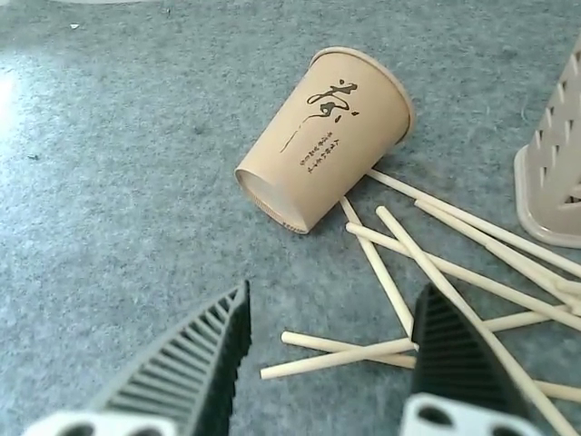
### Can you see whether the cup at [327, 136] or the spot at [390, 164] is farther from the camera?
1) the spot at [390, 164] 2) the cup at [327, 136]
1) the spot at [390, 164]

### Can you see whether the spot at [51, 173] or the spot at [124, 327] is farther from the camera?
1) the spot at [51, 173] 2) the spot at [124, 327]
1) the spot at [51, 173]

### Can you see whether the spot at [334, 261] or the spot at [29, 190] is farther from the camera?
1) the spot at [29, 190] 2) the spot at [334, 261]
1) the spot at [29, 190]

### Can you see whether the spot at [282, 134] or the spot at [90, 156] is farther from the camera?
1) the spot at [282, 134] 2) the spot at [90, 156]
2) the spot at [90, 156]

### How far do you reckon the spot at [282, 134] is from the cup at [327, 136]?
0.021 metres

